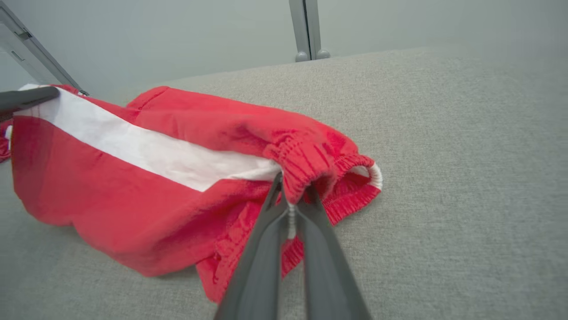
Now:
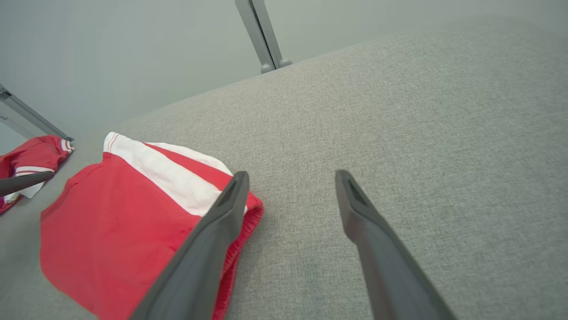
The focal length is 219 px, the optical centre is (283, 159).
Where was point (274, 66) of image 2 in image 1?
[310, 56]
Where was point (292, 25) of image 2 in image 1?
[340, 14]
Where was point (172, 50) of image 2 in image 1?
[207, 19]
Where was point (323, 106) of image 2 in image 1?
[388, 110]
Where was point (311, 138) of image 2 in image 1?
[375, 145]
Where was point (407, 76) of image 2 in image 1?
[489, 95]
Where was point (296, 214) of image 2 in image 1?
[356, 235]
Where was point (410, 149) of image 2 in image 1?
[498, 181]
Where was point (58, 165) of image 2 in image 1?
hidden
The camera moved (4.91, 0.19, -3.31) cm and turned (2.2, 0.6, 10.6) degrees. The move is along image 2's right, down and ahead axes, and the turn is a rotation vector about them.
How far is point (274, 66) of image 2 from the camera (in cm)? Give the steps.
Match in image 1: (310, 56)
Lens distortion: small
Without the rotation = (310, 56) rotated by (-2.2, -0.6, -10.6) degrees = (289, 63)
Disparity in x = 289 - 274 = 15 px
Pixels from centre = 289 - 283 = 6 px
Depth = (focal length * move right - pixels from centre * move ahead) / disparity = (219 * 4.91 - 6 * (-3.31)) / 15 = (1075.29 - (-19.86)) / 15 = 1095.15 / 15 = 73.0 cm
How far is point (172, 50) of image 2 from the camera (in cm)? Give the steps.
Match in image 1: (207, 19)
Lens distortion: small
Without the rotation = (207, 19) rotated by (-2.2, -0.6, -10.6) degrees = (183, 46)
Disparity in x = 183 - 172 = 11 px
Pixels from centre = 183 - 283 = -100 px
Depth = (focal length * move right - pixels from centre * move ahead) / disparity = (219 * 4.91 - (-100) * (-3.31)) / 11 = (1075.29 - 331) / 11 = 744.29 / 11 = 67.7 cm
